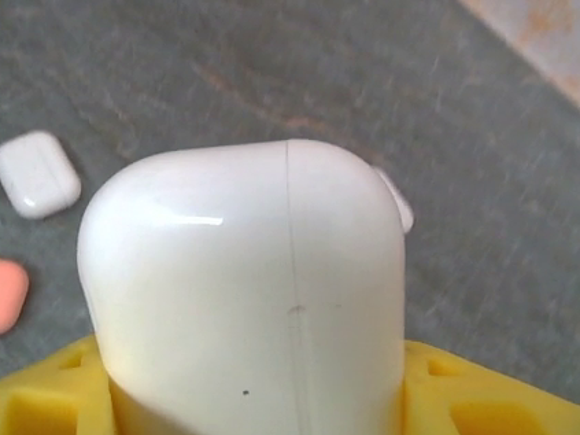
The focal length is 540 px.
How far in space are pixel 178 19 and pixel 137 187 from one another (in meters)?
0.432

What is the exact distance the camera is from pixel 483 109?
1.679 ft

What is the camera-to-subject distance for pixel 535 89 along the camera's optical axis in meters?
0.545

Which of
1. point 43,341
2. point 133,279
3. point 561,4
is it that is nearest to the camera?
point 133,279

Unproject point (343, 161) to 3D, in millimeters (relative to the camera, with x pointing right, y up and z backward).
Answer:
(7, 8, -72)

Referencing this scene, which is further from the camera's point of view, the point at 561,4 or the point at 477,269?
the point at 561,4

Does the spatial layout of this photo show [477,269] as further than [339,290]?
Yes

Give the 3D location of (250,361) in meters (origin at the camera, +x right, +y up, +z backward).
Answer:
(-0.005, -0.018, -0.070)

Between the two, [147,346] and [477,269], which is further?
[477,269]

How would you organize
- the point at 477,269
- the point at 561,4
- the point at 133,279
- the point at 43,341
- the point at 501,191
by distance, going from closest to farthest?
the point at 133,279 → the point at 43,341 → the point at 477,269 → the point at 501,191 → the point at 561,4

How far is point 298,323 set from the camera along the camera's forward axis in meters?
0.069

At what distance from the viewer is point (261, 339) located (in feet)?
0.227

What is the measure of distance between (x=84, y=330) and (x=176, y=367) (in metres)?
0.289

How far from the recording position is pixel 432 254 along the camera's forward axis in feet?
1.395

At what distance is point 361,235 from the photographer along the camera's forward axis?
0.225 ft

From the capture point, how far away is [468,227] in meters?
0.446

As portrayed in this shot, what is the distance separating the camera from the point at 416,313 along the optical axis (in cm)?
40.0

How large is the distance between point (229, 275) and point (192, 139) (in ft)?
1.169

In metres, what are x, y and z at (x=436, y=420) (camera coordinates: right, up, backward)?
(0.019, -0.026, -0.071)

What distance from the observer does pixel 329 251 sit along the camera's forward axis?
67 millimetres

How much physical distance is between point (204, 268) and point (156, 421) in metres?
0.020

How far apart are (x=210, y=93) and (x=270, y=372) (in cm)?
38.7

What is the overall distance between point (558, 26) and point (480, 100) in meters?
0.132
